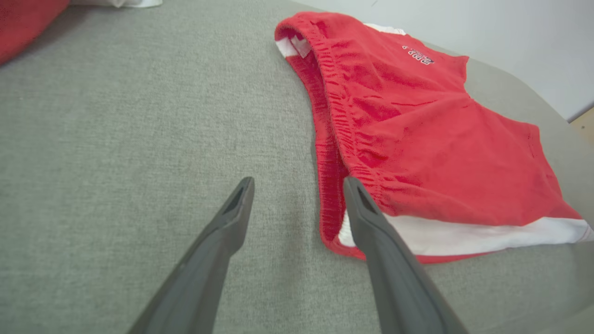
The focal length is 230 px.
Q1. How far is pixel (x=308, y=243) from where the picture was taken? Use cm.
A1. 12.8

Q2. distance camera pixel (x=93, y=103)
Use cm.
A2. 13.2

Q3. Would you say pixel (x=134, y=203) or pixel (x=371, y=249) is farther from the camera?
A3. pixel (x=134, y=203)

Q4. Need the closer of pixel (x=354, y=142) and pixel (x=540, y=258) to the camera.
A4. pixel (x=354, y=142)

